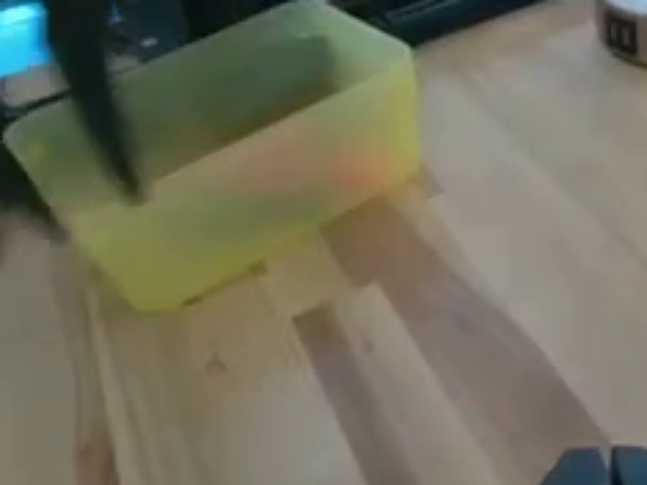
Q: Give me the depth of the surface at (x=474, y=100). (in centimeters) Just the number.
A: 54.4
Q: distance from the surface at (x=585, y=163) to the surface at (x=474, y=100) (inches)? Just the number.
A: 4.1
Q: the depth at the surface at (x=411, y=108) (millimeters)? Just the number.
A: 474
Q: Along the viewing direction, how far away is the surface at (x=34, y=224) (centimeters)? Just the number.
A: 56.8
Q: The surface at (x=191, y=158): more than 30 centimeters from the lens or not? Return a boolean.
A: True
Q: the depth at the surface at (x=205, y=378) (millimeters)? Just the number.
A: 413
